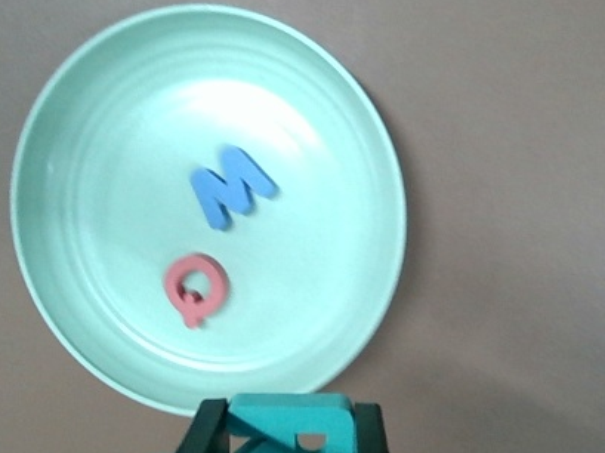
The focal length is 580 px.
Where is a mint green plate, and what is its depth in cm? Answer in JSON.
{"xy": [181, 83], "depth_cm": 28.7}
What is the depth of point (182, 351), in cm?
30.3
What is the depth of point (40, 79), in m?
0.307
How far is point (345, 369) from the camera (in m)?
0.299
